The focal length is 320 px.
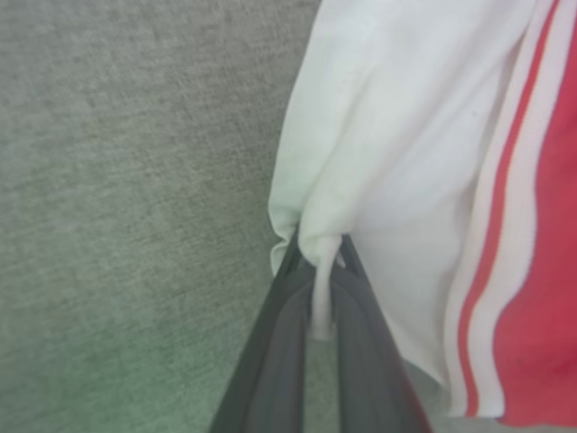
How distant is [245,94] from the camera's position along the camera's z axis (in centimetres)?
8.3

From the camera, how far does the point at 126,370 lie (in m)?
0.097

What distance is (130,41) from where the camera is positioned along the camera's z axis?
0.081 m

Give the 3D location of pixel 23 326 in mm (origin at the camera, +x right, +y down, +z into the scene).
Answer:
(-70, 29, 93)

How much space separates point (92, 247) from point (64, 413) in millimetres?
51

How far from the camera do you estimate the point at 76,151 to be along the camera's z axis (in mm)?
85

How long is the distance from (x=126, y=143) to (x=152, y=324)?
4.9cm

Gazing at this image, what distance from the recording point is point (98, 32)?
0.264 feet

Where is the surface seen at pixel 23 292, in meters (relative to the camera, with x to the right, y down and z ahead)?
(-0.069, 0.020, 0.091)

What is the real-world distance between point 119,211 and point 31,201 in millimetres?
21

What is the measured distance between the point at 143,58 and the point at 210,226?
0.147 ft

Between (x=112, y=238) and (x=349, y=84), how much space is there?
75mm

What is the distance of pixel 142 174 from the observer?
8.6cm

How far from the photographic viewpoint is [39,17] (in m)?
0.080

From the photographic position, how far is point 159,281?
0.092 m

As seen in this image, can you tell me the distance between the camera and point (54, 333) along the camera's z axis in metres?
0.094

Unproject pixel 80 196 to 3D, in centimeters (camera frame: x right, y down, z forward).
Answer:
(-5.2, -0.5, 8.7)

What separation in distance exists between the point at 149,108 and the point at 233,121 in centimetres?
2.1
